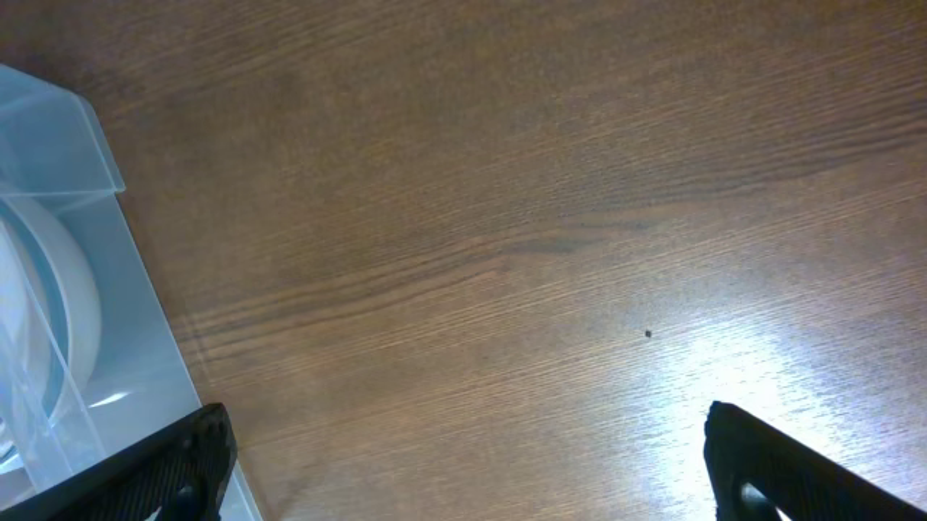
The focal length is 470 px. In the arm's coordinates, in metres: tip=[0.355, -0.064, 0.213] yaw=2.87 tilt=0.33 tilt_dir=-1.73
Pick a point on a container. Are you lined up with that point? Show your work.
Container: at (65, 145)
Going straight down, the gripper lands at: (473, 278)
Error right in the picture ≈ -0.274 m
Error up in the picture ≈ 0.087 m
Picture right, in the arm's axes = (cos(yaw), sin(yaw)) = (cos(2.87), sin(2.87)) = (-0.963, 0.268)
Picture up, in the arm's axes = (-sin(yaw), cos(yaw)) = (-0.268, -0.963)
Move = error right · picture right + error up · picture up = -0.274 · (-0.963, 0.268) + 0.087 · (-0.268, -0.963) = (0.241, -0.157) m
New position = tip + move = (0.355, -0.064) + (0.241, -0.157) = (0.596, -0.221) m
Distance to move = √(0.241² + (-0.157)²) = 0.288 m
Lined up (within 0.02 m)? 0.288 ≥ 0.02, so no
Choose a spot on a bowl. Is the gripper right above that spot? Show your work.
Bowl: at (39, 316)
Going straight down, the gripper lands at: (473, 278)
Error right in the picture ≈ -0.224 m
Error up in the picture ≈ -0.012 m
Picture right, in the arm's axes = (cos(yaw), sin(yaw)) = (cos(2.87), sin(2.87)) = (-0.963, 0.268)
Picture up, in the arm's axes = (-sin(yaw), cos(yaw)) = (-0.268, -0.963)
Move = error right · picture right + error up · picture up = -0.224 · (-0.963, 0.268) + (-0.012) · (-0.268, -0.963) = (0.219, -0.048) m
New position = tip + move = (0.355, -0.064) + (0.219, -0.048) = (0.574, -0.112) m
Distance to move = √(0.219² + (-0.048)²) = 0.224 m
Lined up (within 0.02 m)? 0.224 ≥ 0.02, so no
